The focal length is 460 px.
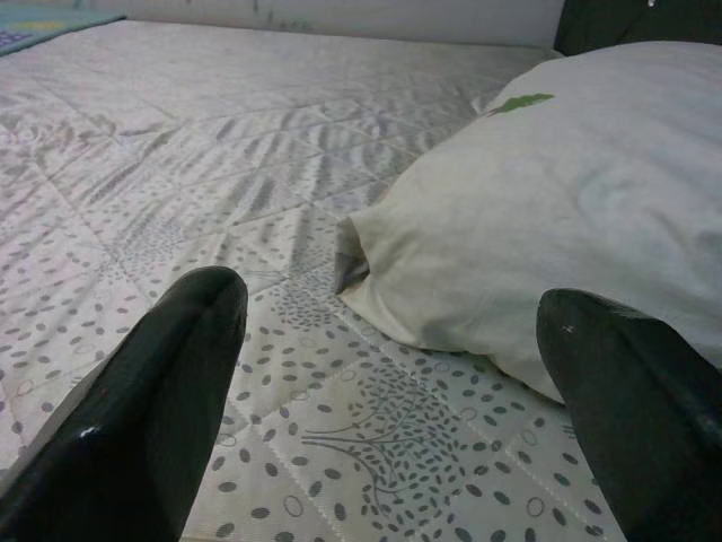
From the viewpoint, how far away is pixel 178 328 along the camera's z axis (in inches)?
2.81

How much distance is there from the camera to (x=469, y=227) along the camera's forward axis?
27.2 cm

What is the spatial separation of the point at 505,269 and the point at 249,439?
172 mm

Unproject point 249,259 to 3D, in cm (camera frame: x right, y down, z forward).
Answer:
(-10.0, -1.0, 39.5)

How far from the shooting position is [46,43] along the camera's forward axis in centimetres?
100.9

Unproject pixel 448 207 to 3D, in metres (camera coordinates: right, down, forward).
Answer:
(0.051, -0.039, 0.285)

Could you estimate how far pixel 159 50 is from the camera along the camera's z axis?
1.01 metres

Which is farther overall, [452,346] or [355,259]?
[355,259]

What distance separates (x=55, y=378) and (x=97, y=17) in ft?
4.31

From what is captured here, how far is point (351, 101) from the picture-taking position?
792 mm

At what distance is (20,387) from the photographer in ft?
0.89

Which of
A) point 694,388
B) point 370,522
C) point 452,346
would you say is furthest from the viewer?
point 452,346

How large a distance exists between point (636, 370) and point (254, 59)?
3.542ft

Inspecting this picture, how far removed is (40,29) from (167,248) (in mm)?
1039

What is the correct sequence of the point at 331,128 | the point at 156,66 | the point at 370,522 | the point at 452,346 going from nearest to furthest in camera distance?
the point at 370,522
the point at 452,346
the point at 331,128
the point at 156,66

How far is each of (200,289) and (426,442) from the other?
21.4cm

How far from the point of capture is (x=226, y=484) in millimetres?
234

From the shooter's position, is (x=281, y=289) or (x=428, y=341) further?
(x=281, y=289)

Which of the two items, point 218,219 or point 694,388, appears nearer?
point 694,388

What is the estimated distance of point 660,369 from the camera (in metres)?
0.07

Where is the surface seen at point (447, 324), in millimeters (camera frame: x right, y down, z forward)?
(52, 35, 292)

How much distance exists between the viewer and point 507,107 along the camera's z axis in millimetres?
343

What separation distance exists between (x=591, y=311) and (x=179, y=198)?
0.46m
